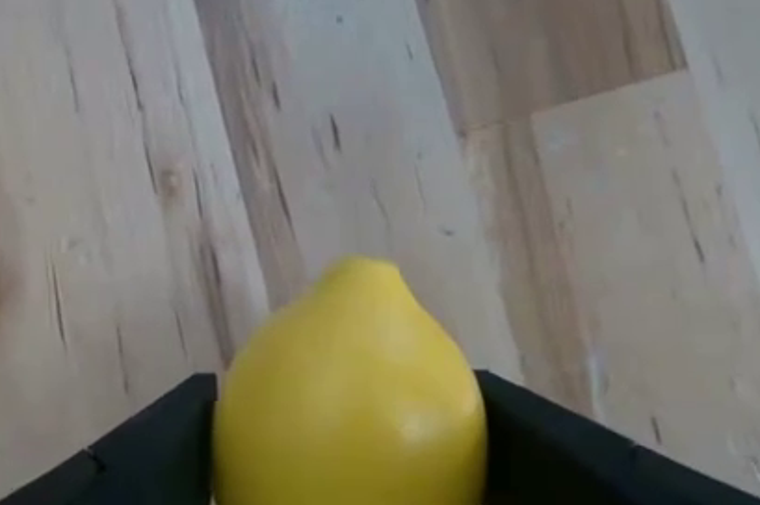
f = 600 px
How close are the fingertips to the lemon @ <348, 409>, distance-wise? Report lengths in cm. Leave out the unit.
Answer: 2.7
